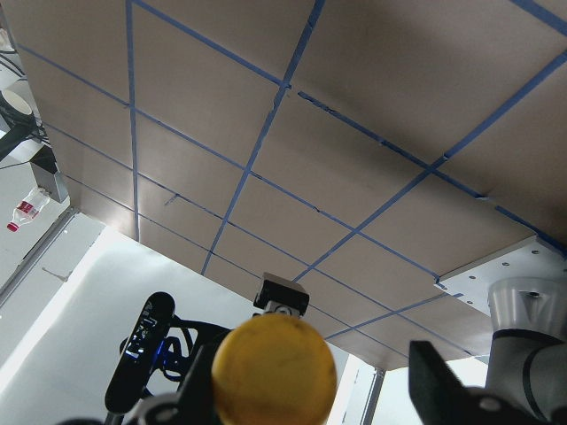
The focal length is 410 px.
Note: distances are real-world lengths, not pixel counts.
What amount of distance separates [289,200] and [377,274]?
10.69 inches

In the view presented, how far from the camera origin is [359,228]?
790mm

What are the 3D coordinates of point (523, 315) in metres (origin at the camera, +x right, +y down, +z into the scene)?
(0.384, 0.167, 0.664)

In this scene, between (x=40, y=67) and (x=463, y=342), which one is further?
(x=463, y=342)

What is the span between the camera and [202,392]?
119mm

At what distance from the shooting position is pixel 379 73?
497 millimetres

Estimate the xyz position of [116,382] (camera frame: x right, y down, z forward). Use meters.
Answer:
(-0.128, 0.130, 0.313)

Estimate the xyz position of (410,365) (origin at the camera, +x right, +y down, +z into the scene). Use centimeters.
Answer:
(4.5, 5.5, 14.9)

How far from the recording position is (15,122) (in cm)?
109.5

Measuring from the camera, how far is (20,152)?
46.65 inches

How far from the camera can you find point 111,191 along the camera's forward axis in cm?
112.2

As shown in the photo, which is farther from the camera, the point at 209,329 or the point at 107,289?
the point at 107,289

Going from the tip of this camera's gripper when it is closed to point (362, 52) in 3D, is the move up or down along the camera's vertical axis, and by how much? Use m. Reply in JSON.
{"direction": "up", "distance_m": 0.246}

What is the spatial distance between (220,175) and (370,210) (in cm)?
30.9

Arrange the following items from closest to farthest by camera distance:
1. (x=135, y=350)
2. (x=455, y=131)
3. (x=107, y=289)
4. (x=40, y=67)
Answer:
(x=135, y=350), (x=455, y=131), (x=40, y=67), (x=107, y=289)

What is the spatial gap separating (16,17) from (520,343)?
0.967m

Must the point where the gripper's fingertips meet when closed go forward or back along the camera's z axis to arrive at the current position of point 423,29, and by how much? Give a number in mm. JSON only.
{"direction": "forward", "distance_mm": 273}

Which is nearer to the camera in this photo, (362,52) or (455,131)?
(362,52)

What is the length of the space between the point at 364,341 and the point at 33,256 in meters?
1.048

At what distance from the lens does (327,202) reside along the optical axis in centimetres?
76.0

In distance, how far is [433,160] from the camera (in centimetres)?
57.7

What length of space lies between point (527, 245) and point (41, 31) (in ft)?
2.805

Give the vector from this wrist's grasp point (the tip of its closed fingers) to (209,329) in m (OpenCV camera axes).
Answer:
(-0.071, 0.033, 0.160)

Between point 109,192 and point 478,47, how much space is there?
99.1 cm

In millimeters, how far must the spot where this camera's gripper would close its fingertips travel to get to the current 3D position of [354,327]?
1124

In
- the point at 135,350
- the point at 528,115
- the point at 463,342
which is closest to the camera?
the point at 135,350

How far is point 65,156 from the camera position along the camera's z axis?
3.446ft
